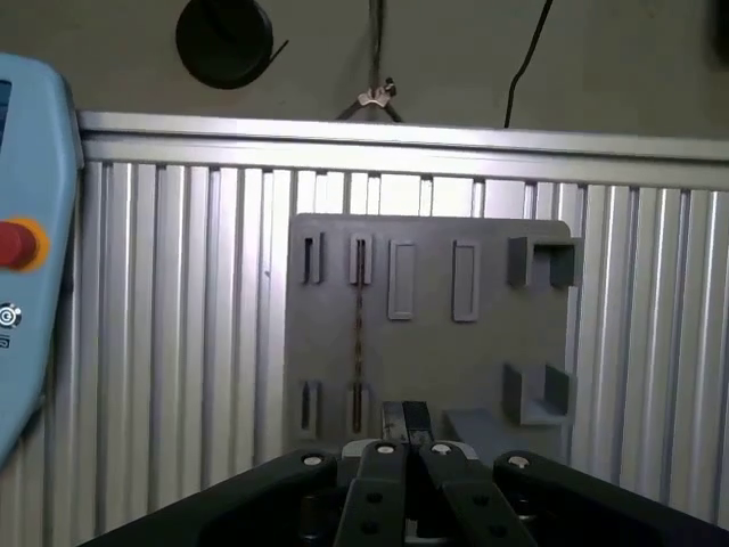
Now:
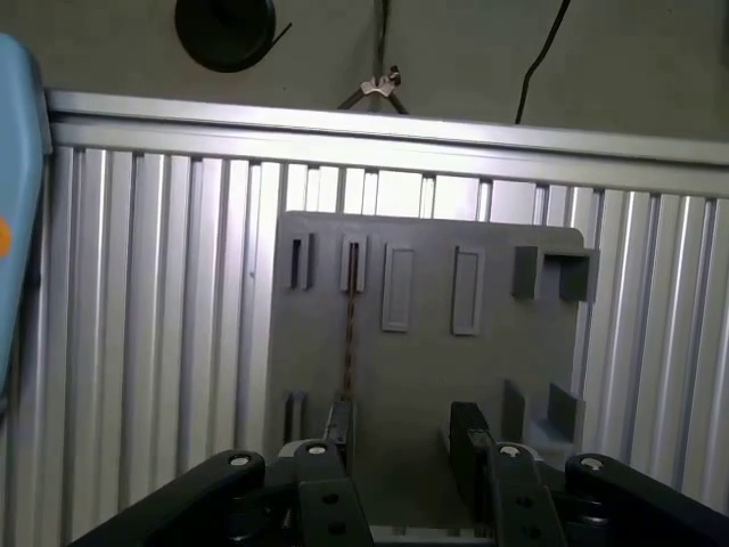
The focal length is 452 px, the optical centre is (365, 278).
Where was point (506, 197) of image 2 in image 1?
[498, 195]
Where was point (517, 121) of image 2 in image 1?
[506, 124]
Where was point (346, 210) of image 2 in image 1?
[352, 211]
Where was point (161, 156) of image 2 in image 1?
[181, 168]
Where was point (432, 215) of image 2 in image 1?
[431, 213]
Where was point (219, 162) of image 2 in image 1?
[234, 171]
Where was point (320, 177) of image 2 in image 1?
[327, 181]
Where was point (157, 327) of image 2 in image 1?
[181, 324]
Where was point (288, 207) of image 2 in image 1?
[299, 210]
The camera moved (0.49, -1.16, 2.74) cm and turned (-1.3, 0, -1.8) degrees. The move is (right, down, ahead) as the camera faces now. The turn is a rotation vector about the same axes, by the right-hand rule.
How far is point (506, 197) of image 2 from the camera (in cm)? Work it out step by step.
In image 1: (498, 195)
Lens distortion: small
Corrected for the turn = (498, 195) rotated by (1.3, 0, 1.8) degrees = (501, 189)
Disparity in y = 189 - 197 = -8 px, too small to triangulate
Depth by eye ≈ 30.7 cm
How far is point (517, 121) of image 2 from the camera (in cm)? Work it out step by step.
In image 1: (506, 124)
Lens distortion: small
Corrected for the turn = (506, 124) rotated by (1.3, 0, 1.8) degrees = (512, 117)
Disparity in x = 512 - 517 = -5 px, too small to triangulate
Depth by eye ≈ 107.4 cm
